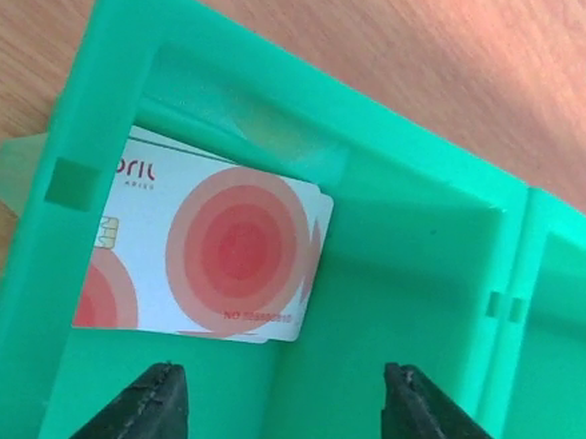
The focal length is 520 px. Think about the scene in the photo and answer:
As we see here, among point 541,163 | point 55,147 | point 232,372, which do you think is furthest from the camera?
point 541,163

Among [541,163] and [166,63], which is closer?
[166,63]

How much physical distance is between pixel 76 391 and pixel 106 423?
0.313 feet

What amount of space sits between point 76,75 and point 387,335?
4.69 inches

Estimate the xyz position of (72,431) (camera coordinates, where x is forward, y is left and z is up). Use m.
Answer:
(0.154, 0.066, -0.063)

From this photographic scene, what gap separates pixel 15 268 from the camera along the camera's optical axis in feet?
0.24

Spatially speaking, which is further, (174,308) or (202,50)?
(174,308)

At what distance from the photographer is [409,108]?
0.744ft

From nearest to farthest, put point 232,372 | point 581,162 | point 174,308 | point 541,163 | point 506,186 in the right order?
point 506,186, point 174,308, point 232,372, point 541,163, point 581,162

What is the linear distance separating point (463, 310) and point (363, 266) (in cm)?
4.1

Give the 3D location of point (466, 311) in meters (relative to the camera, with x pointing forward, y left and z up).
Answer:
(0.142, -0.047, -0.025)

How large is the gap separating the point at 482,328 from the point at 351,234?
57 mm

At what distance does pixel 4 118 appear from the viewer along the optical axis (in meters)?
0.14

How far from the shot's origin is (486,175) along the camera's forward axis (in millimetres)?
135

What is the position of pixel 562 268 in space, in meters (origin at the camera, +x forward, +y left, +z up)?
(0.225, -0.115, -0.021)

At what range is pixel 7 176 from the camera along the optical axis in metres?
0.12

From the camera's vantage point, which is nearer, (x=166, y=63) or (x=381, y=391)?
(x=166, y=63)

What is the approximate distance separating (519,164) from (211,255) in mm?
190

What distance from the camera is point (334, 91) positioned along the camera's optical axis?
0.10 meters

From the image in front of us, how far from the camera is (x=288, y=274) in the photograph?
0.601 feet

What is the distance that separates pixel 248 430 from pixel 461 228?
0.11 metres

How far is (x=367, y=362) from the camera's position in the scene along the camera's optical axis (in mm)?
165

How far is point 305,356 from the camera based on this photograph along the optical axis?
0.612ft
